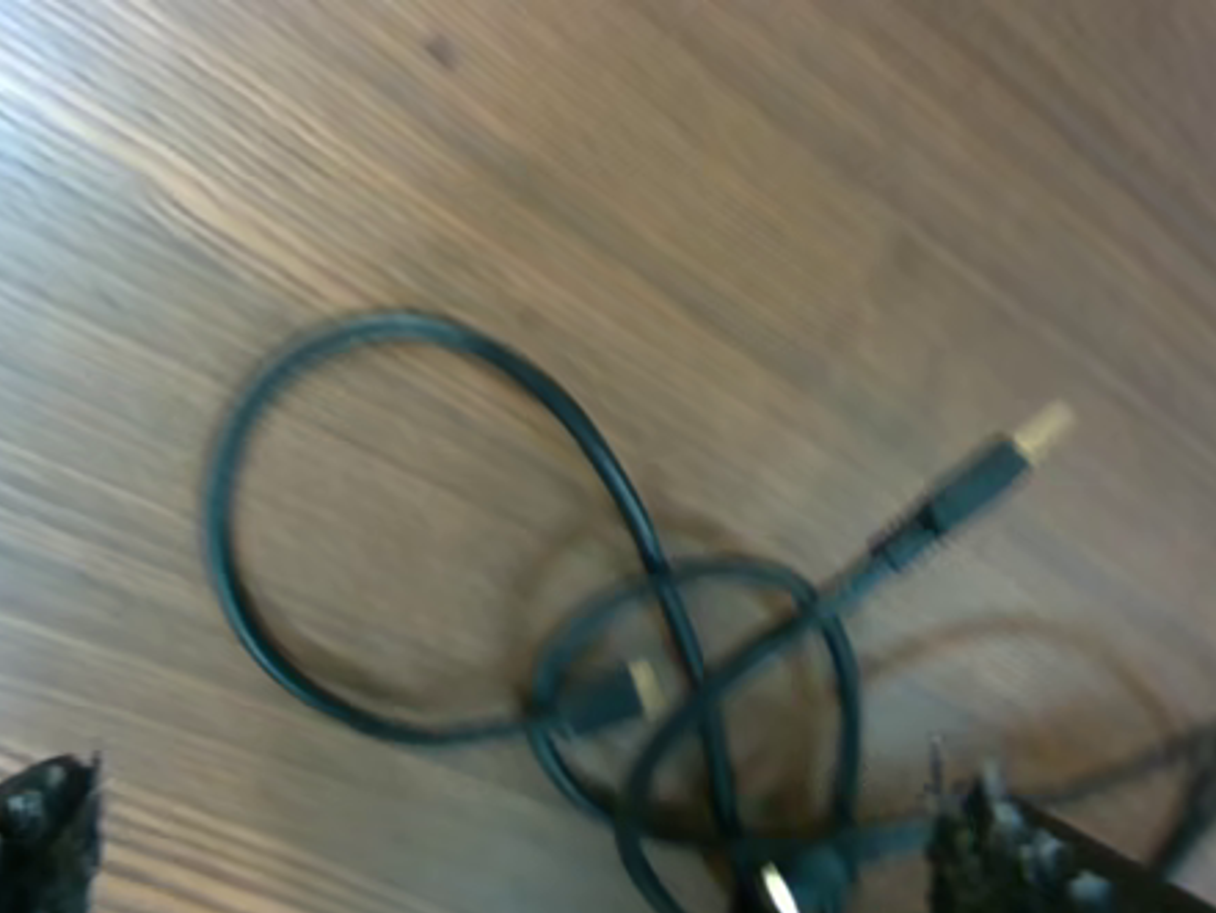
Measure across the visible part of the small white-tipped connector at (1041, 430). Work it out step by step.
Actual size ≈ 2.0 cm
Edges: (1020, 452), (1067, 405)
Size in the image = √((1067 − 1020)² + (452 − 405)²) = 66 px
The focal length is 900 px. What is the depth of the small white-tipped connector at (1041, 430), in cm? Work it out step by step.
Distance from the camera = focal length × actual size / size in the image = 900 × 2.0 / 66 = 27.3 cm
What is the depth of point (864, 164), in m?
0.231
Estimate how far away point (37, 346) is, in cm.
18.8
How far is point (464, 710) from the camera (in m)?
0.231
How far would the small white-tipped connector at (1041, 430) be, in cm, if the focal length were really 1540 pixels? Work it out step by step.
Distance from the camera = focal length × actual size / size in the image = 1540 × 2.0 / 66 = 46.7 cm
